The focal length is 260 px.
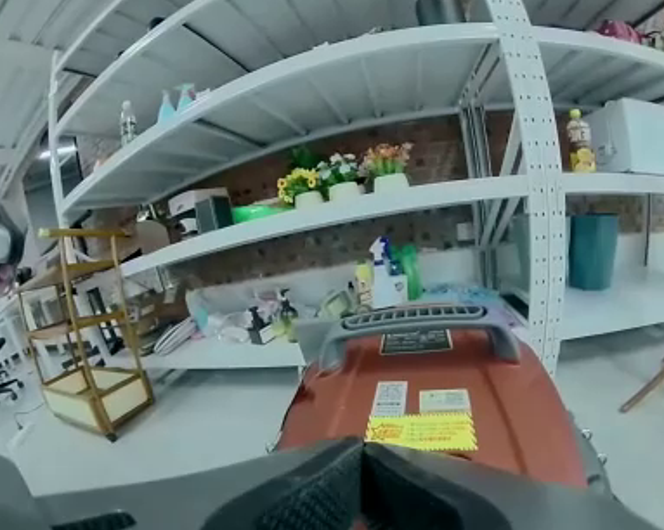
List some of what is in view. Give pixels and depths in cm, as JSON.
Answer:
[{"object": "red vacuum cleaner", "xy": [427, 402], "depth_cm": 14.1}]

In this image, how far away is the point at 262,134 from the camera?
3.884 ft

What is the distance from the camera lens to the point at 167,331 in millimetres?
1114

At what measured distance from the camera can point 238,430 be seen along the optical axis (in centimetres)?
74.4

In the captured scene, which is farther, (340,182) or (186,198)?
(186,198)

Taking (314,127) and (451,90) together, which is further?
(314,127)

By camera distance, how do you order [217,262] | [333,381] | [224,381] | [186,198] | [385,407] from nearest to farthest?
[385,407]
[333,381]
[224,381]
[186,198]
[217,262]

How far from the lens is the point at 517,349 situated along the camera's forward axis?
147 millimetres

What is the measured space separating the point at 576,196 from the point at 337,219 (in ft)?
4.188

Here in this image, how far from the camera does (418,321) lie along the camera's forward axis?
0.540 feet

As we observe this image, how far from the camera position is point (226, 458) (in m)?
0.627

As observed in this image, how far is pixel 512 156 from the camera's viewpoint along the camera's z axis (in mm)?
673

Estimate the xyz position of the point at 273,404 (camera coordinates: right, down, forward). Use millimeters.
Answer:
(-223, 486, 849)

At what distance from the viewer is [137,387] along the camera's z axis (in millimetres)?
958

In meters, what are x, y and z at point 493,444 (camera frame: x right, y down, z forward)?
(0.083, 0.092, 0.100)

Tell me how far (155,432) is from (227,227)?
0.810 m

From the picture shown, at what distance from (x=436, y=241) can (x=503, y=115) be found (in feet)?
2.339

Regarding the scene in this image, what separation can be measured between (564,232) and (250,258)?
59.02 inches
